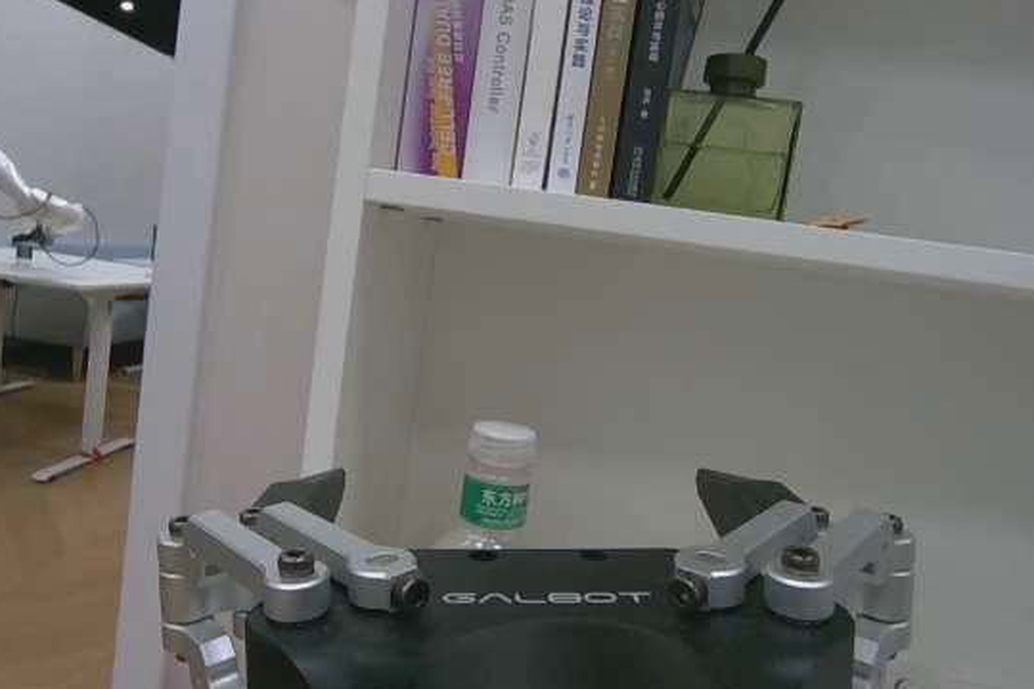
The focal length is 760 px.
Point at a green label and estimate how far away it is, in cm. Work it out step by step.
Location: (491, 506)
Edge pixels: (462, 499), (525, 509)
Size in pixels = sqrt((525 - 462)^2 + (509 - 499)^2) = 64 px
True size: about 3.7 cm
Depth = focal length * true size / size in pixels = 760 * 3.7 / 64 = 43.9 cm
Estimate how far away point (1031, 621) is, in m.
0.620
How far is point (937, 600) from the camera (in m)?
0.628
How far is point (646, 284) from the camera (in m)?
0.638
